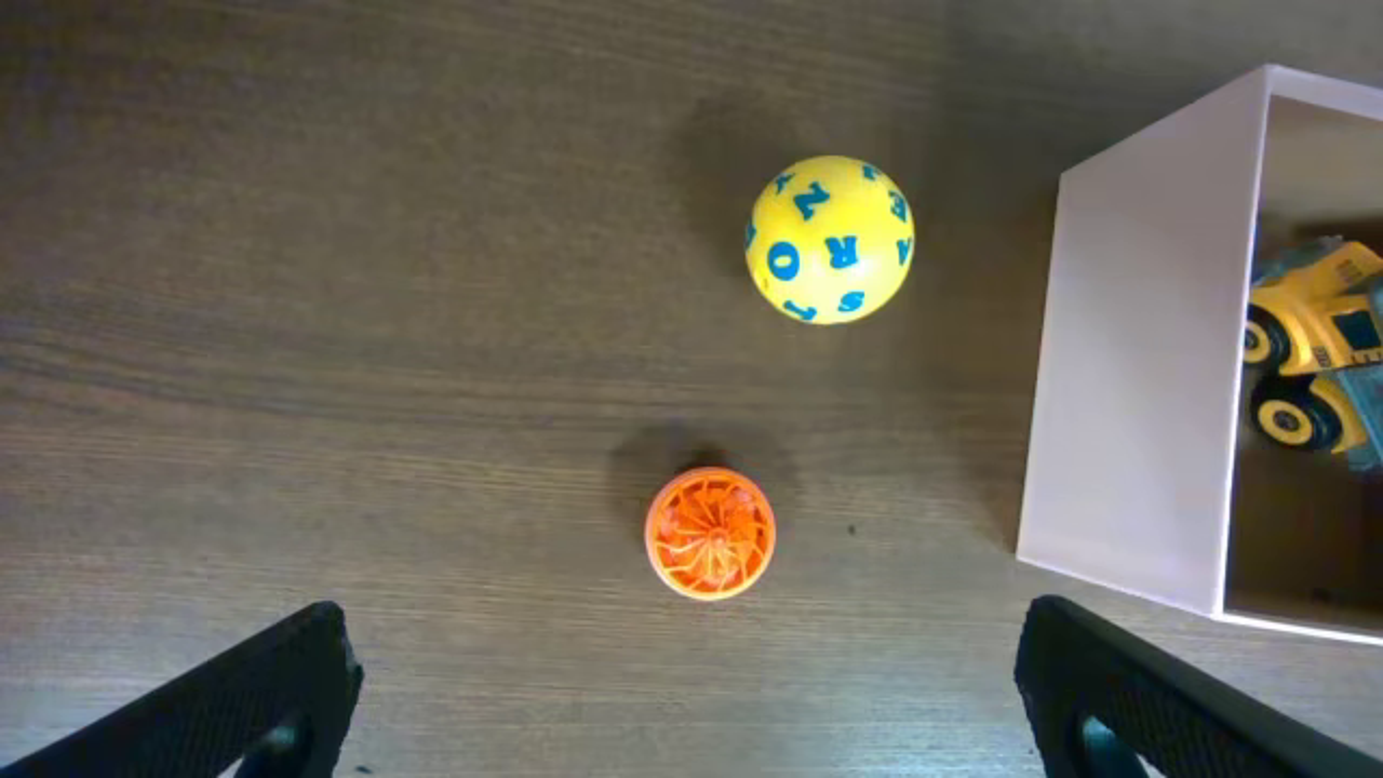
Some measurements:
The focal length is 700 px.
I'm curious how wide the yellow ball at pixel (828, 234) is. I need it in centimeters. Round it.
6 centimeters

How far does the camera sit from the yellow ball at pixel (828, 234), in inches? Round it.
10 inches

